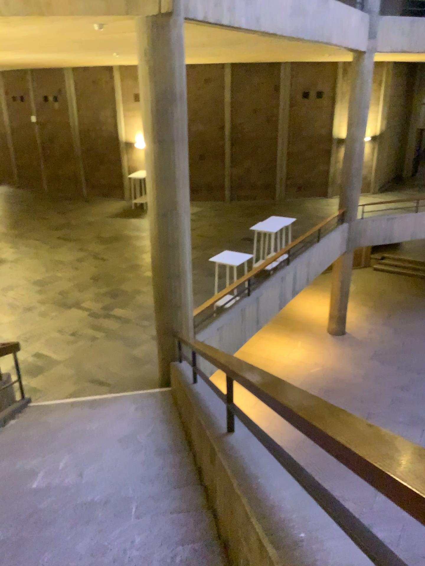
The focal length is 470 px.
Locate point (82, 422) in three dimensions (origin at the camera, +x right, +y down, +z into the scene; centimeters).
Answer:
(-131, 147, 477)

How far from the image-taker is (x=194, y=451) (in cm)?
313

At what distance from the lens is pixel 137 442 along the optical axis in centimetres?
395

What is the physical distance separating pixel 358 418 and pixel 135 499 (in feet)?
7.28

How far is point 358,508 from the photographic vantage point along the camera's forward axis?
3.40ft

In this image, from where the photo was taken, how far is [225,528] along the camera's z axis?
1991 mm

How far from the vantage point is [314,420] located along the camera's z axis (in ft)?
3.60

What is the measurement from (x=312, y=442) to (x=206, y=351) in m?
1.45

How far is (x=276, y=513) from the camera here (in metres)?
1.55

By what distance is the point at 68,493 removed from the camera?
9.90ft

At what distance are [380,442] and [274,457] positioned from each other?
0.83 meters

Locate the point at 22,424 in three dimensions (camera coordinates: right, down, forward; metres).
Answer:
(-1.93, 1.51, 4.84)

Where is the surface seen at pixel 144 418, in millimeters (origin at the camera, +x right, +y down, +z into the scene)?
(-673, 1404, 4715)

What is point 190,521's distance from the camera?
2.38 metres

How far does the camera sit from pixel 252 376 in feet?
5.64
